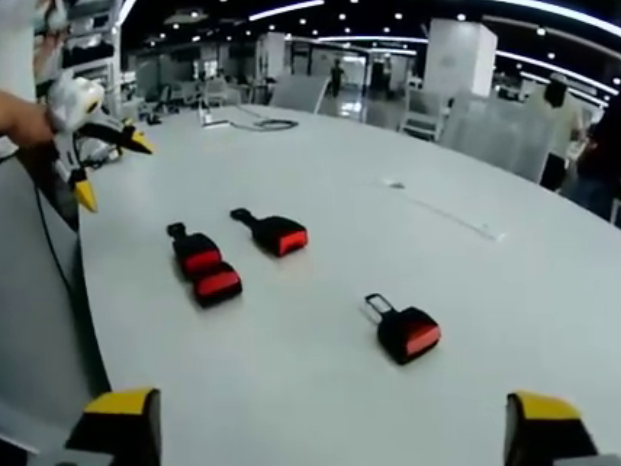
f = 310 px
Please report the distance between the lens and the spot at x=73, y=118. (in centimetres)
~30.4 centimeters
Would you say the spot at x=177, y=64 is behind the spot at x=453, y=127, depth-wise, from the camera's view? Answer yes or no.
yes
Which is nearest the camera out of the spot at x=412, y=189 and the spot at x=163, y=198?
the spot at x=163, y=198
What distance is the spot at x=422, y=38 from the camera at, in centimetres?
~484.5 centimeters
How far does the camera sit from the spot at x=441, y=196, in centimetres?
~63.2 centimeters
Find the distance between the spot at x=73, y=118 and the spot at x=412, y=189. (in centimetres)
~65.4 centimeters
